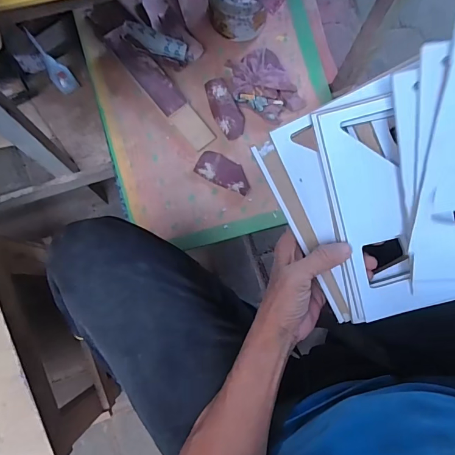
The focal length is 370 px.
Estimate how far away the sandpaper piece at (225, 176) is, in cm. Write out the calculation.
Opposite edges: (197, 160), (250, 187)
Physical size ≈ 10.2 cm
Size in the image = √((250 − 197)² + (187 − 160)²) = 59 px
Distance = focal length × physical size / size in the image = 370 × 10.2 / 59 = 64.0 cm
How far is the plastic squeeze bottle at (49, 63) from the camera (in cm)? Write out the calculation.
Opposite edges: (21, 26), (74, 91)
Physical size ≈ 14.4 cm
Size in the image = √((74 − 21)² + (91 − 26)²) = 84 px
Distance = focal length × physical size / size in the image = 370 × 14.4 / 84 = 63.4 cm
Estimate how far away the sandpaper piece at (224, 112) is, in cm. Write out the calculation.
Opposite edges: (208, 80), (239, 136)
Physical size ≈ 11.0 cm
Size in the image = √((239 − 208)² + (136 − 80)²) = 64 px
Distance = focal length × physical size / size in the image = 370 × 11.0 / 64 = 63.6 cm
